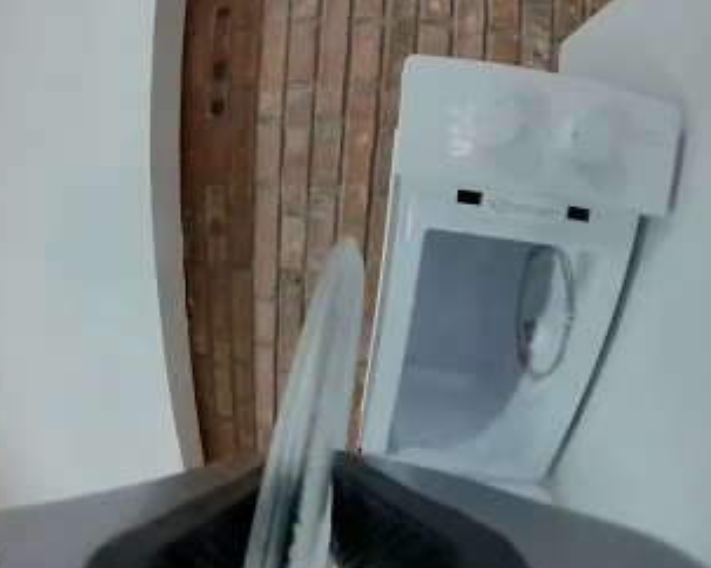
Question: What's the z-distance of the spot at pixel 538,320 from the camera in mm? Just the number.
Answer: 456

Question: depth from camera for the spot at pixel 282,142
Measure in mm. Just the number.
Answer: 625

Question: Roughly how far is the spot at pixel 564,418 from the spot at pixel 282,142 in the actual scene in mm? Just the number.
Answer: 622

Question: Would the spot at pixel 564,418 be farther from the viewpoint than the spot at pixel 444,177?
Answer: Yes

Question: Depth to the spot at pixel 540,388, please. Measure in mm. Just the number.
Answer: 411

Question: For this image, determine the depth of the spot at pixel 536,90. Measure in mm. Just the number.
Answer: 244

